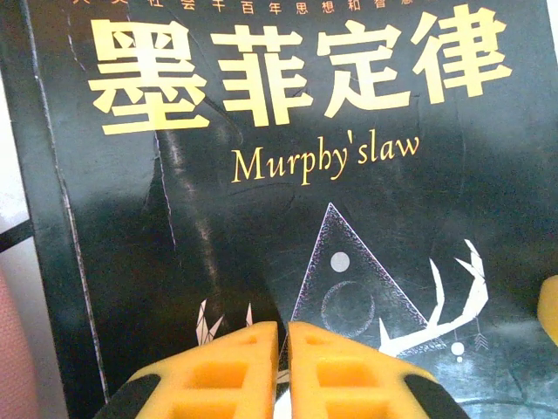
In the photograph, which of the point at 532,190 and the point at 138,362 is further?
the point at 532,190

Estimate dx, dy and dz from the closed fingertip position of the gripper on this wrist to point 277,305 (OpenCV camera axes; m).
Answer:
(-0.001, -0.009, -0.002)

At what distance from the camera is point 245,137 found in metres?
0.09

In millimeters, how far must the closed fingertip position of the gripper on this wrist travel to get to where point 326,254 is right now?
26

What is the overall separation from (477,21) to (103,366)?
141mm

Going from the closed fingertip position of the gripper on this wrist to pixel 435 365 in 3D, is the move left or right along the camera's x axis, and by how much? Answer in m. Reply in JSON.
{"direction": "right", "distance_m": 0.047}

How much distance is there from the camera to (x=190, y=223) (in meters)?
0.08

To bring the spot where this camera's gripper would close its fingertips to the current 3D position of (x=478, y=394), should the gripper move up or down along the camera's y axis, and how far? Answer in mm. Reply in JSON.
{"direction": "down", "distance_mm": 23}

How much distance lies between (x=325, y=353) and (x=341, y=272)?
0.03 metres

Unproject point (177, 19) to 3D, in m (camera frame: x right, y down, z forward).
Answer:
(-0.026, -0.049, 0.087)

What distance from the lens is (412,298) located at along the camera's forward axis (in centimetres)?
10.2

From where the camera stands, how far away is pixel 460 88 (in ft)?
0.34

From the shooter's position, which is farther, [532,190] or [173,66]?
[532,190]

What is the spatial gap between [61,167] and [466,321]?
0.12 meters

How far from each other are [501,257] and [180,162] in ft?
0.33

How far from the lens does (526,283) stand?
107 mm

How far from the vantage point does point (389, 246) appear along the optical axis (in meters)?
0.10

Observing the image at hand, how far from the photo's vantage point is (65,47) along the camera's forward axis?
3.07 inches

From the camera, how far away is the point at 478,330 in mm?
105

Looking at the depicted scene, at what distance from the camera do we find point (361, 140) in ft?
0.33

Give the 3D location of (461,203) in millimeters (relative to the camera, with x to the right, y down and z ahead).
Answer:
(57, -2, 105)

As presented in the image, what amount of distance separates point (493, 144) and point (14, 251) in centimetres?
13.6

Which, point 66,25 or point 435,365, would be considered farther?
point 435,365

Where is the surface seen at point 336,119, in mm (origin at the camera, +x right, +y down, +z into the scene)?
(17, -26, 97)

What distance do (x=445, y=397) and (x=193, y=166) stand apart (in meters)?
0.07
